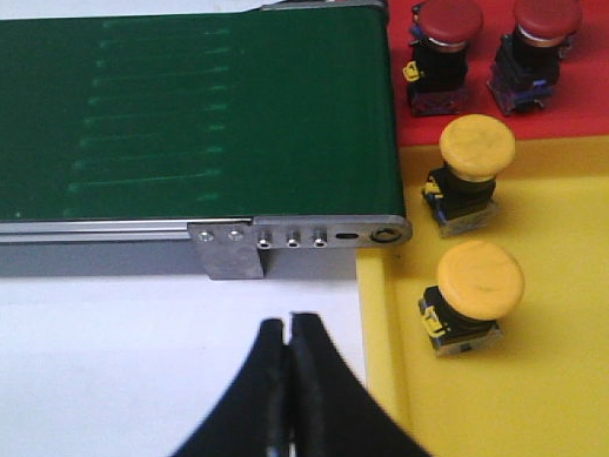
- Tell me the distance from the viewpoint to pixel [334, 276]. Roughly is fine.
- roughly 355 millimeters
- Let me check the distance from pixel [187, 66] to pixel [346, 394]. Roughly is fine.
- roughly 296 millimeters
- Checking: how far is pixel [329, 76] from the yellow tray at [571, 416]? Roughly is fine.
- roughly 224 millimeters
